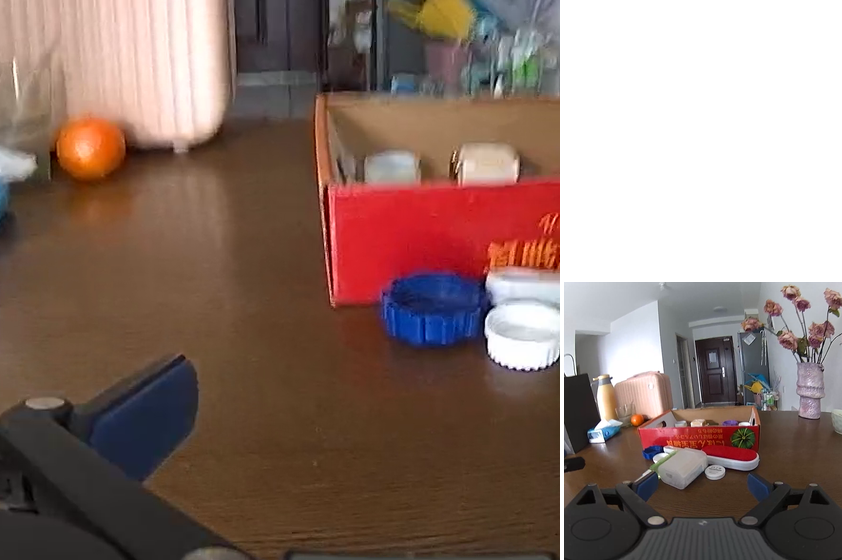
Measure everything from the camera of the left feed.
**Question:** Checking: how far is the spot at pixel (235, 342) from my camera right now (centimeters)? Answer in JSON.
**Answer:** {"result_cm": 37.3}

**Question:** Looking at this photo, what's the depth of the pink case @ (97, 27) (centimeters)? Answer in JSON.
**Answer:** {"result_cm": 63.5}

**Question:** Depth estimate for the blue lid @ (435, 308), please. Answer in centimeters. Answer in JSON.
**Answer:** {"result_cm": 35.5}

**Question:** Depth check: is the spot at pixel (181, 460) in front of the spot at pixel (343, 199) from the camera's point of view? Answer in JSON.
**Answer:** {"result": true}

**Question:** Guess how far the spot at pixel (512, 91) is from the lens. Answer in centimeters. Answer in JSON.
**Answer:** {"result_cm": 206.3}

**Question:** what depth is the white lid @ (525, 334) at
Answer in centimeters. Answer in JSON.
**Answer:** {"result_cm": 33.3}

